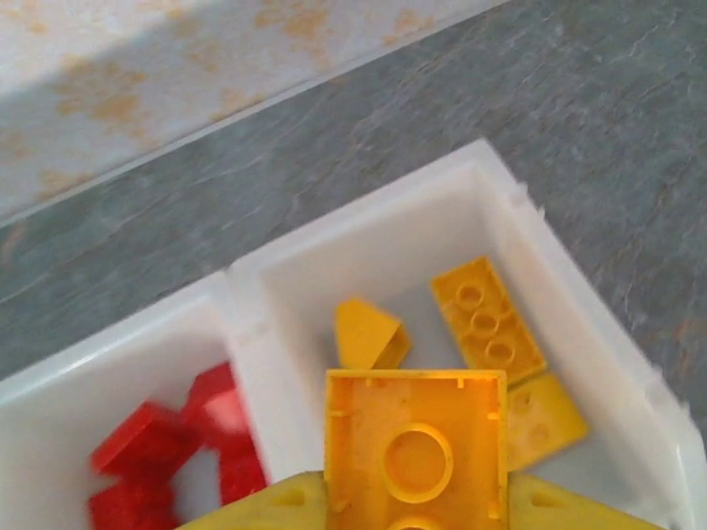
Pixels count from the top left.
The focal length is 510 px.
Compared to the orange lego at pixel (416, 473), is the white plastic tray at pixel (259, 313) more to the left or to the right in this photo? Answer: left
in the image, relative to the orange lego at pixel (416, 473), is the red lego at pixel (152, 443) left or right? Answer: left
If someone slid the orange lego at pixel (416, 473) over to the white plastic tray at pixel (259, 313), would it travel up or down in the frame? Answer: up
The orange lego at pixel (416, 473) is the target. Does the red lego at pixel (152, 443) need to go farther from the camera or closer to it to reach it? Answer with one word. Answer: closer
is the white plastic tray at pixel (259, 313) closer to the camera than the orange lego at pixel (416, 473) or farther? one word please Answer: farther
Which vertical direction in the frame gets the red lego at pixel (152, 443) over to the white plastic tray at pixel (259, 313)? Answer: up
Considering the gripper fingers open to 2 centimeters, is the red lego at pixel (152, 443) too wide to fit between them? Answer: yes
